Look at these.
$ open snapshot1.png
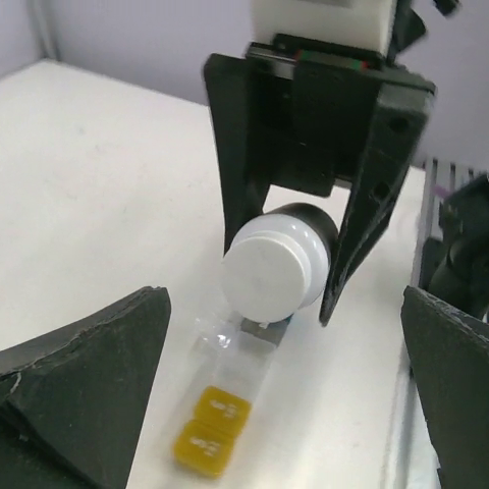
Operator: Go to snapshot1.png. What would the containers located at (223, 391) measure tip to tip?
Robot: 4.9 in
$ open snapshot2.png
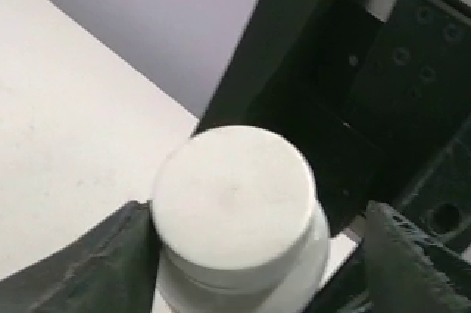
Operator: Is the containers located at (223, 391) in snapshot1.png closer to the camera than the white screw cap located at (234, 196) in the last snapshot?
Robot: no
